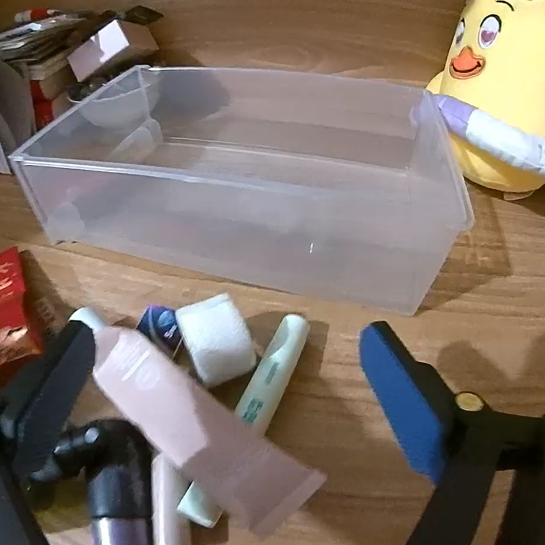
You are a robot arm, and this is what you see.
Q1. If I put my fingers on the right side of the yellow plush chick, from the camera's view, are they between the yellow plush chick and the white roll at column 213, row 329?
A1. no

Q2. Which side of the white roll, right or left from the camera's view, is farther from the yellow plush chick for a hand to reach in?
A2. left

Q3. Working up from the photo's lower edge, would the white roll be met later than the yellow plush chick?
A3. no

